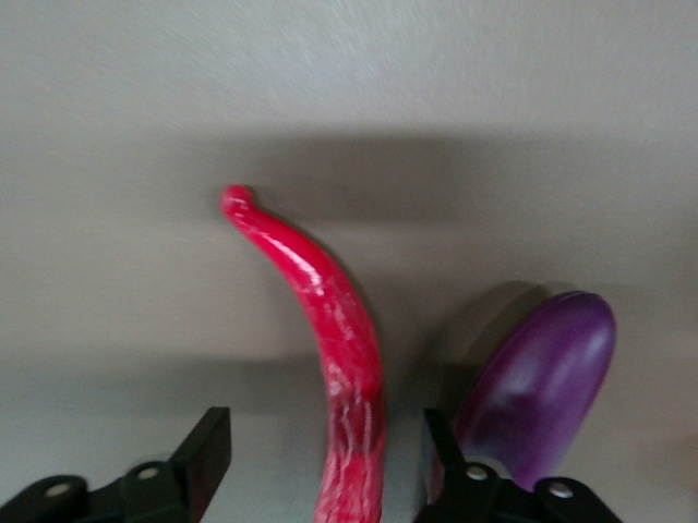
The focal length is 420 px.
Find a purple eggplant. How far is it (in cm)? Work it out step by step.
Location: (521, 414)
Endpoints: (495, 459), (591, 293)
Span in pixels = sqrt((591 - 495)^2 + (459 - 293)^2) = 192 px
Real span ≈ 6.9 cm
Distance = focal length * real span / span in pixels = 420 * 6.9 / 192 = 15.1 cm
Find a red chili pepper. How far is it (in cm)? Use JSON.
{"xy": [350, 359], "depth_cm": 15.7}
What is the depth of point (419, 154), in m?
0.148
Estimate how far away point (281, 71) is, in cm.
13.9
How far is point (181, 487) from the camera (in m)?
0.116
